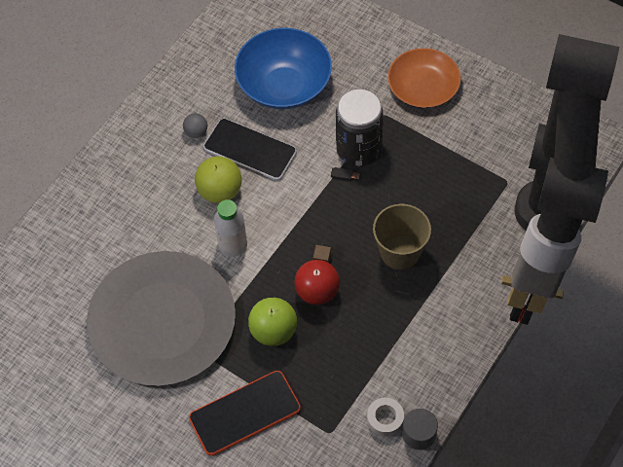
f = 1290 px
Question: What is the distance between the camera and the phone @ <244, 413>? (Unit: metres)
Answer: 1.96 meters

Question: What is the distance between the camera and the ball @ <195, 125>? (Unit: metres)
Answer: 2.19 meters

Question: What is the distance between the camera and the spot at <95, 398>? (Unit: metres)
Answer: 1.99 meters

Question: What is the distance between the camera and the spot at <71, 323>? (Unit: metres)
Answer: 2.06 meters

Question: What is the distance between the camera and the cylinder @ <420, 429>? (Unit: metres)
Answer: 1.91 meters

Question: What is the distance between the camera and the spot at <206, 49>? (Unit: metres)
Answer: 2.32 meters

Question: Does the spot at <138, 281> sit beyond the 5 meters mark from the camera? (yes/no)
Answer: No

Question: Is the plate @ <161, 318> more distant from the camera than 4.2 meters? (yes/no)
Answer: No

